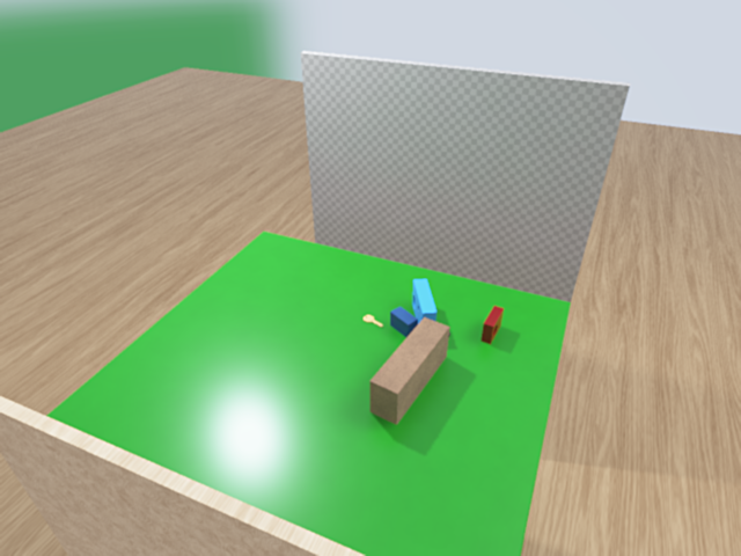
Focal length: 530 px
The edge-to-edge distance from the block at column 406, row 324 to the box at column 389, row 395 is 36 millimeters.
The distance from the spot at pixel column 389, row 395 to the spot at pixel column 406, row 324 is 215 millimeters.
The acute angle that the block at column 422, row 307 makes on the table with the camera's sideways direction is 85°.
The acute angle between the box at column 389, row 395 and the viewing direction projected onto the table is 32°.
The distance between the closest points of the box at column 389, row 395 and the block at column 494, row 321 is 86 millimeters.
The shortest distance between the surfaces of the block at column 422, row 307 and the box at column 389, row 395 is 27 millimeters.
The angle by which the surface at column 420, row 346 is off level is 0°.
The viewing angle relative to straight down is 55°.
